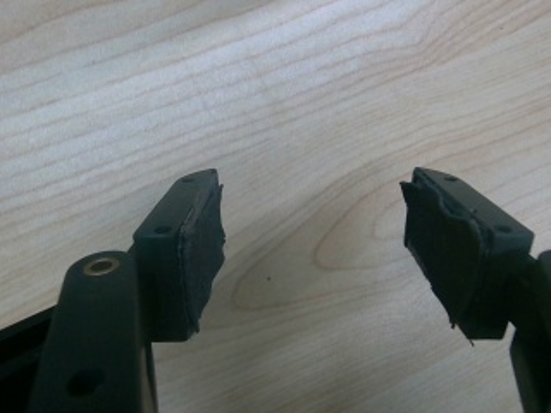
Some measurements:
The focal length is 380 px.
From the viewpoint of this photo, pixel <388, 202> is 0.126 metres away.
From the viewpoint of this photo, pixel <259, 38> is 0.132 metres away.
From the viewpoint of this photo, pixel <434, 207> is 0.090 metres away.
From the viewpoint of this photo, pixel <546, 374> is 0.063 metres away.
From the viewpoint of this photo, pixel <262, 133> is 0.127 metres away.
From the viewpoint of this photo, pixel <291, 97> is 0.129 metres away.
